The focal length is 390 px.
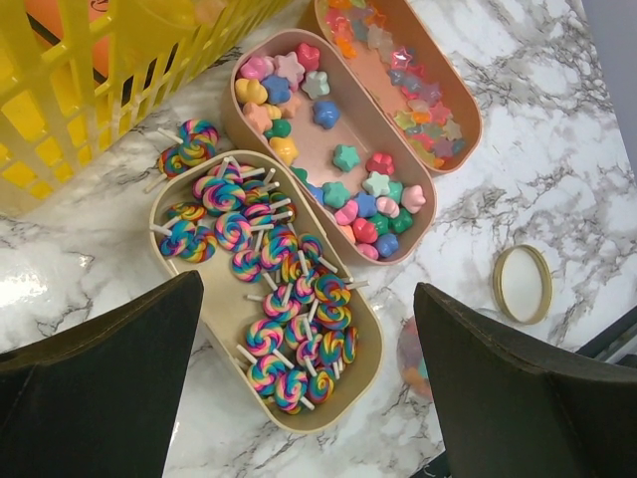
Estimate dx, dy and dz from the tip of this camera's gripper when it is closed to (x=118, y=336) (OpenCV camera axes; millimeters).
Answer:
(-41, 3, -58)

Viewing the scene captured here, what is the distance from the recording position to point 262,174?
273 mm

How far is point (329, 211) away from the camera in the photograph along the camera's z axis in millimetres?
315

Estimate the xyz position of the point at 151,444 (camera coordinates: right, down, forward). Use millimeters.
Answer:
(-47, 56, 107)

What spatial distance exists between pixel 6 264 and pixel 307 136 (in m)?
0.221

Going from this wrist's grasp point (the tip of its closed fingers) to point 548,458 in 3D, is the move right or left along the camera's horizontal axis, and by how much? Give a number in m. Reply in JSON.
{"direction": "right", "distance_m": 0.044}

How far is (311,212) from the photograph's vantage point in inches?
10.64

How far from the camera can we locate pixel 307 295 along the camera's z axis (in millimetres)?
280

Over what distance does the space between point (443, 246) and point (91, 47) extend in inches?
13.12

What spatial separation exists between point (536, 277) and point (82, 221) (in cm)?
44.7

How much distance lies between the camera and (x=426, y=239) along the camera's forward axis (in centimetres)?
37.3

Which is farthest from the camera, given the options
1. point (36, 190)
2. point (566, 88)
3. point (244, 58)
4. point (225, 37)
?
point (566, 88)

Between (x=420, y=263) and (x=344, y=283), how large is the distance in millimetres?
118

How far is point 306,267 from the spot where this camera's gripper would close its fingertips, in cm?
12.8

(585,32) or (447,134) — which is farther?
(585,32)

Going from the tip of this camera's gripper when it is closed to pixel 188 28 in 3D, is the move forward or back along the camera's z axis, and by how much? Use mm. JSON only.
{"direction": "forward", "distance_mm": 25}

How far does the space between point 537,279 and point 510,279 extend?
47mm

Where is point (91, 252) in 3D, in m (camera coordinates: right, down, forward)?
(-0.146, 0.005, 0.245)

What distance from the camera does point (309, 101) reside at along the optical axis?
326 millimetres

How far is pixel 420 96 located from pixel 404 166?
0.087m

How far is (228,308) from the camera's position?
0.275m

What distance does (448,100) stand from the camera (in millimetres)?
372

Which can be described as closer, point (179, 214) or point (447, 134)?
point (179, 214)

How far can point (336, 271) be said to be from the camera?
11.02 inches

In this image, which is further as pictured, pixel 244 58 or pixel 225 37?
pixel 244 58

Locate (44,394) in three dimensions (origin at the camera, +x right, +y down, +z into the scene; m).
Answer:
(-0.048, 0.026, 0.066)

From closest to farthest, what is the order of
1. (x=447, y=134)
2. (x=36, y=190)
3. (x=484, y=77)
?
1. (x=36, y=190)
2. (x=447, y=134)
3. (x=484, y=77)
